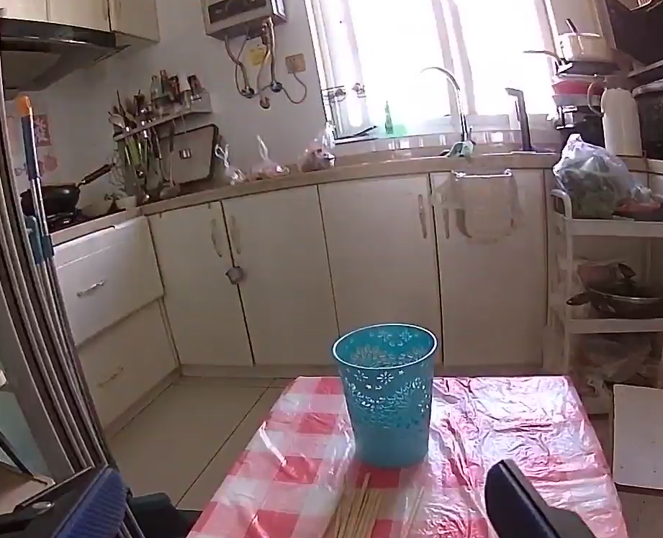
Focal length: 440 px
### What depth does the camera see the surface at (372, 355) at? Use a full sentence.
The surface at (372, 355) has a depth from the camera of 60.4 cm.

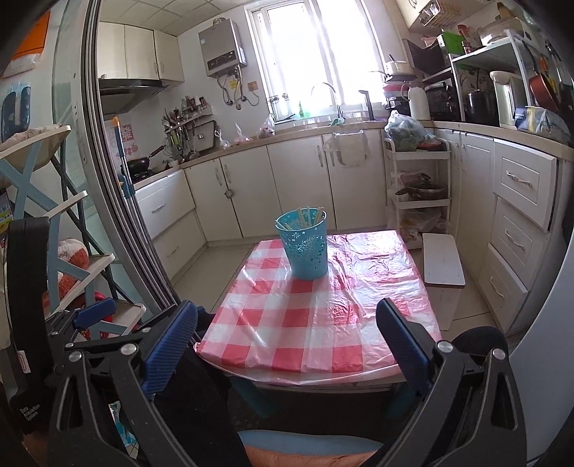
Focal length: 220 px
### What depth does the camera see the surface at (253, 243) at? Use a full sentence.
The surface at (253, 243) has a depth from the camera of 178.8 cm.

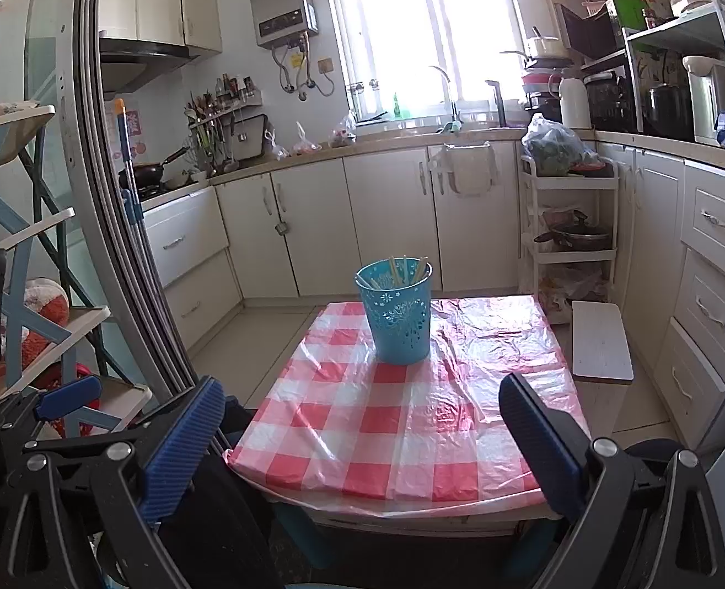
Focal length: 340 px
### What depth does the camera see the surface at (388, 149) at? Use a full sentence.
The surface at (388, 149) has a depth from the camera of 133.7 cm.

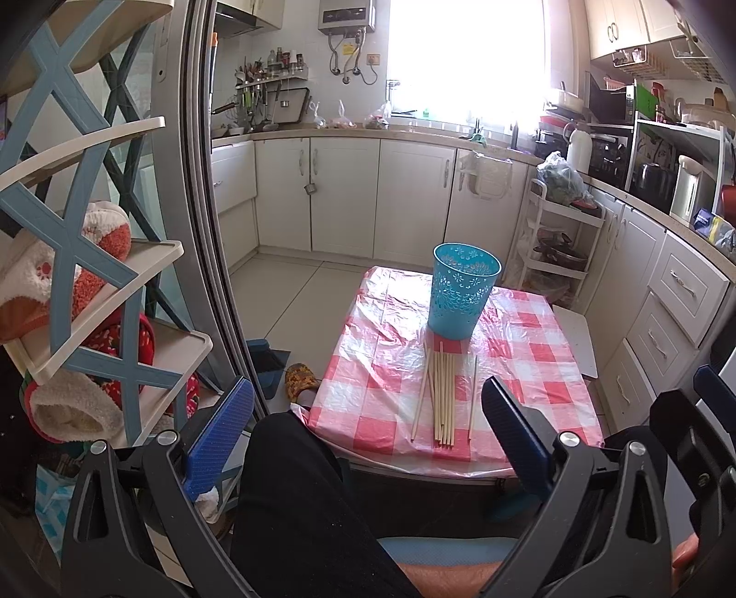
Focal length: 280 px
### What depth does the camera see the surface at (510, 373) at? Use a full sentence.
The surface at (510, 373) has a depth from the camera of 46.8 cm.

